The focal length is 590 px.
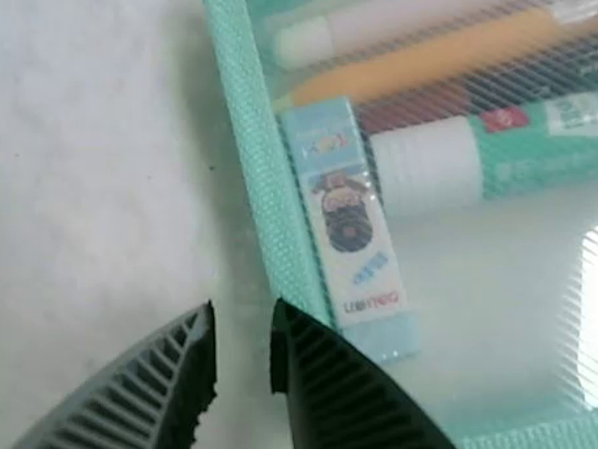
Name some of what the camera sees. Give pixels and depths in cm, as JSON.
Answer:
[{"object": "white pen", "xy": [409, 15], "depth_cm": 15.1}, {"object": "wrapped eraser", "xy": [350, 223], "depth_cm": 14.1}, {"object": "orange pencil", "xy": [461, 52], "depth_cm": 14.7}, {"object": "green-and-white marker", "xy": [539, 140], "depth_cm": 13.9}]

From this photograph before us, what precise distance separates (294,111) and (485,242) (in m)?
0.06

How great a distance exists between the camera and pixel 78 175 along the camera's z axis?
0.15m

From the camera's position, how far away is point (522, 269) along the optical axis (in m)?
0.14

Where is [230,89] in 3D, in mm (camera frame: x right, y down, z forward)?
(-17, -34, 146)

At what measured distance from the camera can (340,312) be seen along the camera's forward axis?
0.14m

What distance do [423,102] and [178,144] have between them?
0.06 meters

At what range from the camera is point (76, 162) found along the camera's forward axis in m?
0.15

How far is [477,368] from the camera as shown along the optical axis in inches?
5.37

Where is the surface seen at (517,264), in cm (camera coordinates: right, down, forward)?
(4.9, 0.9, 13.9)

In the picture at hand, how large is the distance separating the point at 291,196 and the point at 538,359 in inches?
2.57

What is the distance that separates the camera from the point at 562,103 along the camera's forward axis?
0.461 ft

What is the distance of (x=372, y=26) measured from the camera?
15.2cm

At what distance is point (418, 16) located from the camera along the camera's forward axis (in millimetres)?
151

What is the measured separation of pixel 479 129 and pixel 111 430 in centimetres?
10.4
